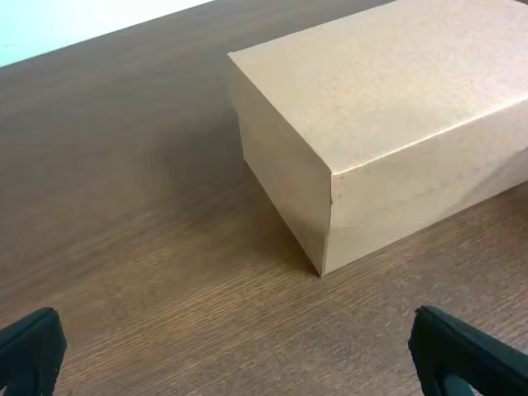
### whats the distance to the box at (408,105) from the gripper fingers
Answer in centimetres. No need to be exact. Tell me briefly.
15 cm in a straight line.

